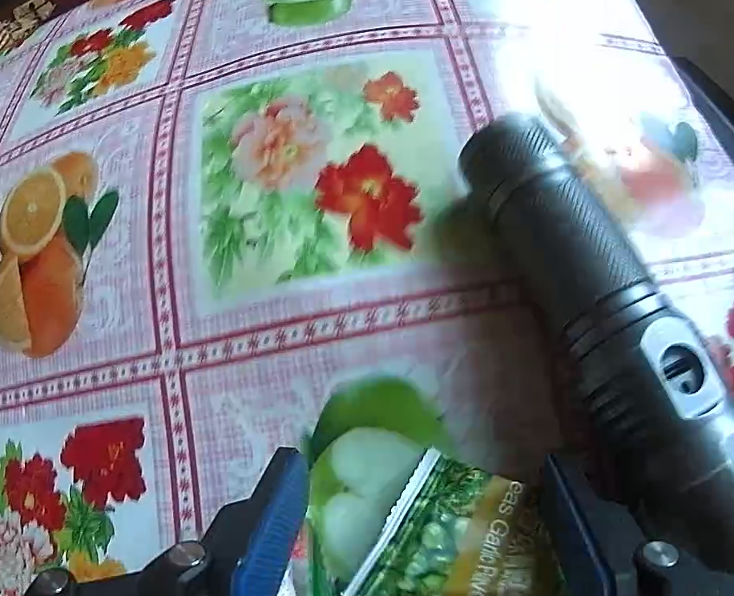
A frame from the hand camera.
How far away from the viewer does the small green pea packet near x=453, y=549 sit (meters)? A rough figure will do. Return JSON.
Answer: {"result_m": 0.11}
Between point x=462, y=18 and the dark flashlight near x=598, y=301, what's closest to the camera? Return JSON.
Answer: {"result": "dark flashlight near x=598, y=301"}
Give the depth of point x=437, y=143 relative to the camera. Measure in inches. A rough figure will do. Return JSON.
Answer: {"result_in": 6}
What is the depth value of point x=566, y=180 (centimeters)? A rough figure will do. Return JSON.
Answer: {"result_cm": 13}
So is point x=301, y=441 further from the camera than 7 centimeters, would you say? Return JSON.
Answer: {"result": true}
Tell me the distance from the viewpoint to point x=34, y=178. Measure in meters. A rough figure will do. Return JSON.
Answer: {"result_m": 0.19}
